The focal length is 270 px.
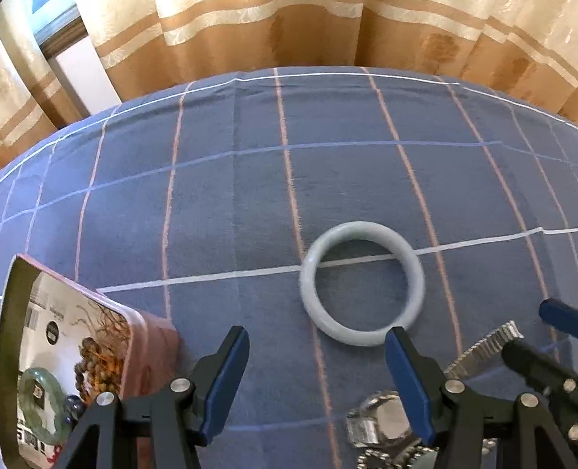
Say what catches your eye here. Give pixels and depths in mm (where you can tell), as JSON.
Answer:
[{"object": "pale grey-green bangle", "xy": [358, 338]}, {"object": "open pink tin", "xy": [7, 332]}, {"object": "silver watch", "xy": [382, 417], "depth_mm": 117}, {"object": "green bangle", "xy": [29, 388]}]

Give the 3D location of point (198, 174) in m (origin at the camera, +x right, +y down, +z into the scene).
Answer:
(-0.067, -0.045, 0.191)

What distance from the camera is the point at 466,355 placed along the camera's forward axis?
13.0 centimetres

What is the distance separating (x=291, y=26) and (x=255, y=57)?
0.11 meters

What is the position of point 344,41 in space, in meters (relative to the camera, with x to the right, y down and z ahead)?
(0.105, -0.418, 0.470)

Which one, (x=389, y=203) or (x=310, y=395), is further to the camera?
(x=389, y=203)

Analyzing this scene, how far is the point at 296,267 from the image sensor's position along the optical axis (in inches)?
6.36

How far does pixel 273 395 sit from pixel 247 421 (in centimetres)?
2.2

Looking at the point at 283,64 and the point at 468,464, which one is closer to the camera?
the point at 468,464

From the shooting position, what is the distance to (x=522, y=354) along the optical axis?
3.61 inches

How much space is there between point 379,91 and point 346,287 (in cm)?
18.4

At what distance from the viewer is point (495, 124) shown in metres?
0.21

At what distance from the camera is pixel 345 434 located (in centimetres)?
12.0

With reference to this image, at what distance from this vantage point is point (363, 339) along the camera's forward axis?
13.2cm

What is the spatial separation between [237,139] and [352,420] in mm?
207

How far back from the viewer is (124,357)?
0.13m

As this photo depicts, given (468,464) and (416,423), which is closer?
(468,464)

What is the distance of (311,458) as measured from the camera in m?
0.11
